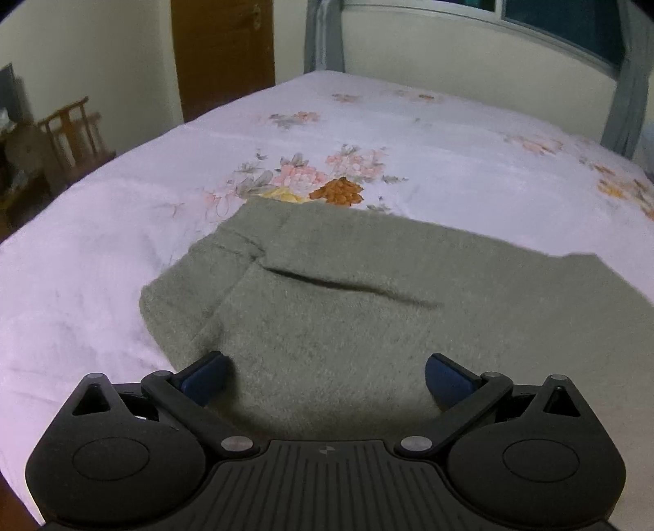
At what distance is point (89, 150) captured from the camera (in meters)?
1.279

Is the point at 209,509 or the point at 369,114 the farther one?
the point at 369,114

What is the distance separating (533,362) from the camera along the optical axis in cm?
14.9

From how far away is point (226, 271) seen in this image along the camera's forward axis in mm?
172

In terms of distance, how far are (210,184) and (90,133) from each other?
67.66 inches

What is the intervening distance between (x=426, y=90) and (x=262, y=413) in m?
1.148

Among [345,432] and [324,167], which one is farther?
[324,167]

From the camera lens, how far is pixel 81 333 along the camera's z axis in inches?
6.85

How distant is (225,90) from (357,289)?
6.707 feet

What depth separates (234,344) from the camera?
14.7 centimetres

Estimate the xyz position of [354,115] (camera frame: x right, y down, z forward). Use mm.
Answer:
(55, -341, 557)

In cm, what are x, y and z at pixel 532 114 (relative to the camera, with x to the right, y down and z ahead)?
(105.6, -86.0, 112.8)

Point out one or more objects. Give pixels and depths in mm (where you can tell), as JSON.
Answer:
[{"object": "pink floral bedsheet", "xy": [102, 245], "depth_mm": 249}, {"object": "brown door", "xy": [223, 53], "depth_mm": 1450}, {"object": "wooden chair", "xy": [74, 131]}, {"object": "grey pants", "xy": [368, 294], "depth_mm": 179}]

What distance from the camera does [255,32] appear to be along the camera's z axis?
130.9 cm

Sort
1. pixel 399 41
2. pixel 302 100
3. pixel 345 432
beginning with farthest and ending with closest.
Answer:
pixel 399 41, pixel 302 100, pixel 345 432

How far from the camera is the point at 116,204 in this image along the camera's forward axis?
0.306 meters

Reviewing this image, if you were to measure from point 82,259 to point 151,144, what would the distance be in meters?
0.336

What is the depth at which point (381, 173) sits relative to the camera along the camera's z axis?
0.358 meters
